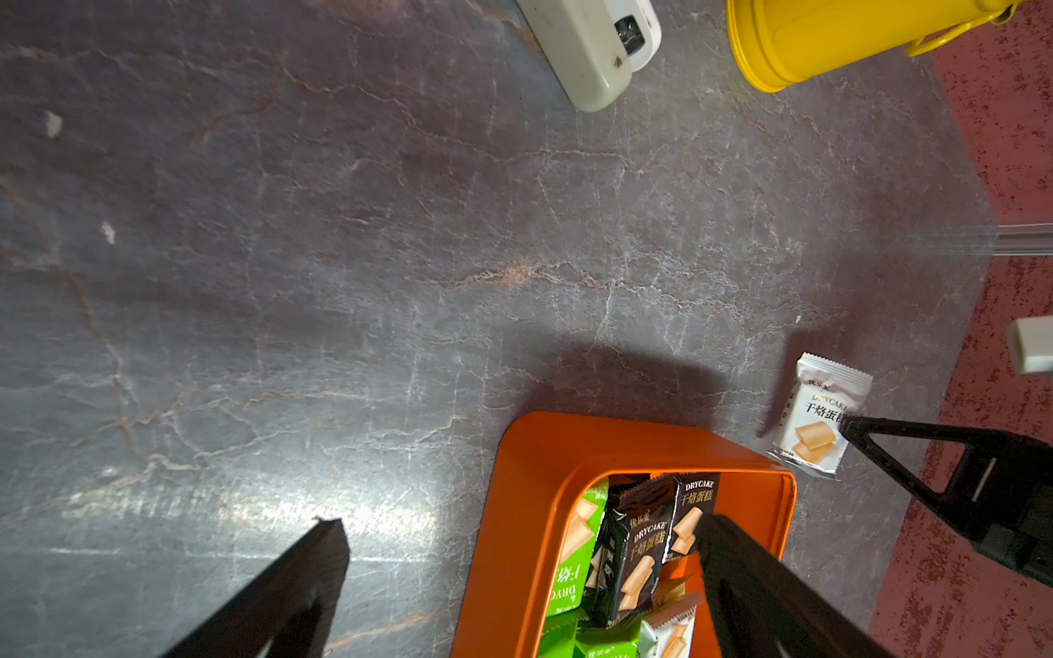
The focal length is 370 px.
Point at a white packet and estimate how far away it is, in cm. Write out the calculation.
Location: (831, 387)
Endpoints: (800, 467), (838, 363)
Apparent size = √((838 − 800)² + (467 − 363)²) = 111 px
Physical size ≈ 8.6 cm
Depth = focal length × physical size / apparent size = 370 × 8.6 / 111 = 28.7 cm
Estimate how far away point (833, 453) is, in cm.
30.1
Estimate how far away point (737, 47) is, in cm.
22.9
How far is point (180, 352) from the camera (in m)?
0.127
